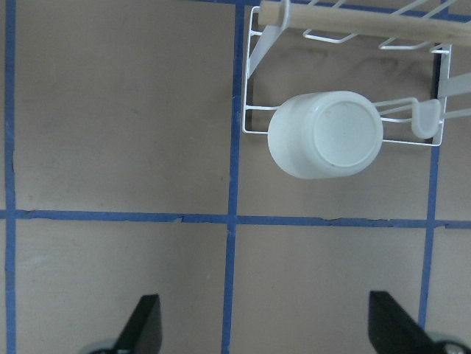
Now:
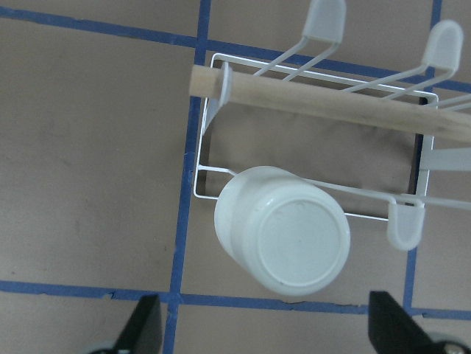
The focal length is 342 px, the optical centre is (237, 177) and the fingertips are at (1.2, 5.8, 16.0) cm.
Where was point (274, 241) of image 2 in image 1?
[325, 134]
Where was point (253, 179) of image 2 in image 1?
[301, 98]
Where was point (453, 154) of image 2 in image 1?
[467, 77]
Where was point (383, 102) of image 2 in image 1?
[404, 18]
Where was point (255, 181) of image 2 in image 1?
[304, 98]
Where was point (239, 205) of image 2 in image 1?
[293, 116]
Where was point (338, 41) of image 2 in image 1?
out of view
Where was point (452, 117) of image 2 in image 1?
[459, 26]
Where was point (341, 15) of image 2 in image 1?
out of view
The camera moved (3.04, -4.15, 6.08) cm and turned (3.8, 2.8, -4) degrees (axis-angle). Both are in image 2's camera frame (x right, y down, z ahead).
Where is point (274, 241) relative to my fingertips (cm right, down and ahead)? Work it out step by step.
Same point in image 1: (325, 134)
Lens distortion: small
With the camera's turn undone = (325, 134) rotated by (-3.8, -2.8, 4) degrees = (309, 163)
Shift in y = 163 − 241 = -78 px
Pixels from centre = 163 − 177 = -14 px
Depth = (focal length × move down − pixels from centre × move ahead) ÷ shift = (342 × (-4.15) − (-14) × 6.08) ÷ (-78) = (-1419.3 − (-85.12)) ÷ (-78) = -1334.18 ÷ (-78) = 17.1 cm
Right of the camera = (x − centre x) × depth ÷ focal length = (274 − 237) × 17.1 ÷ 342 = 1.9 cm
Down from the camera = (y − centre y) × depth ÷ focal length = (241 − 177) × 17.1 ÷ 342 = 3.2 cm
Offset = (right, down, depth) − fingertips = (1.9, 3.2, 17.1) − (1.2, 5.8, 16.0) = (0.7, -2.6, 1.1) cm
Would the fingertips close on that exact spot? no
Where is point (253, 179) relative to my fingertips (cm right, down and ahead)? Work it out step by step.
Same point in image 1: (301, 98)
Lens distortion: small
With the camera's turn undone = (301, 98) rotated by (-3.8, -2.8, 4) degrees = (288, 126)
Shift in y = 126 − 179 = -53 px
Pixels from centre = 126 − 177 = -51 px
Depth = (focal length × move down − pixels from centre × move ahead) ÷ shift = (342 × (-4.15) − (-51) × 6.08) ÷ (-53) = (-1419.3 − (-310.08)) ÷ (-53) = -1109.22 ÷ (-53) = 20.9 cm
Right of the camera = (x − centre x) × depth ÷ focal length = (253 − 237) × 20.9 ÷ 342 = 1.0 cm
Down from the camera = (y − centre y) × depth ÷ focal length = (179 − 177) × 20.9 ÷ 342 = 0.1 cm
Offset = (right, down, depth) − fingertips = (1.0, 0.1, 20.9) − (1.2, 5.8, 16.0) = (-0.2, -5.7, 4.9) cm
Would the fingertips close on that exact spot? no
